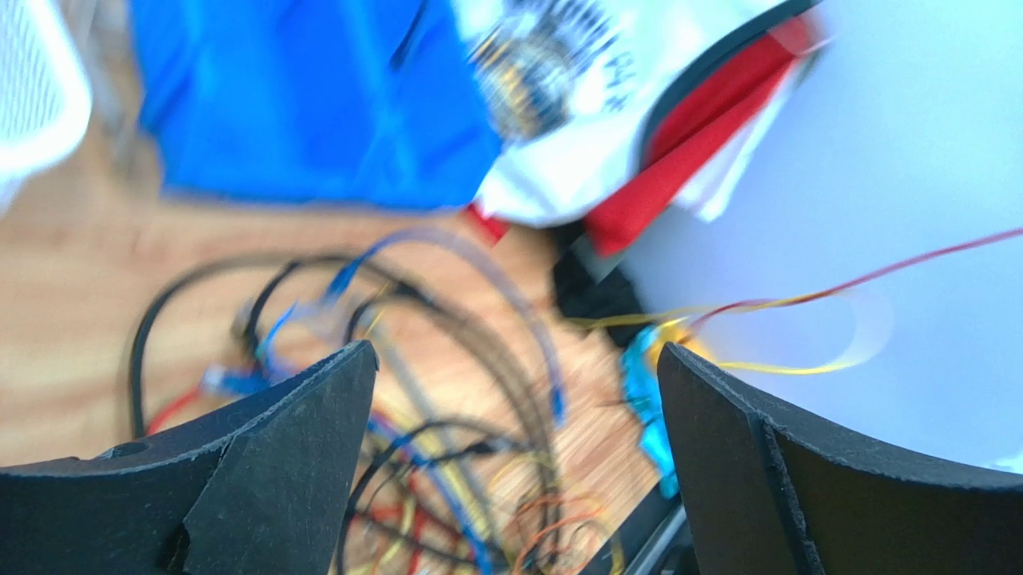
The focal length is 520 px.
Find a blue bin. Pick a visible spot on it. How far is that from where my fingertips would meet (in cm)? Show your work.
Where the fingertips would meet: pixel (516, 358), depth ≈ 14.9 cm
Blue bin: pixel (314, 105), depth ≈ 48.7 cm
Forward = object depth - fingertip depth = 48.7 - 14.9 = 33.8 cm
Right of the fingertips ≈ -19.2 cm
Down from the fingertips ≈ -19.6 cm
Distance = √(forward² + right² + down²) = √(33.8² + (-19.2)² + (-19.6)²) = 43.5 cm
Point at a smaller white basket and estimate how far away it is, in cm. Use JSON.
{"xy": [44, 85], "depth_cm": 30.3}
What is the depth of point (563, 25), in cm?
63.6
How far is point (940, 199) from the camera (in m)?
0.604
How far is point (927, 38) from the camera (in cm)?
59.3
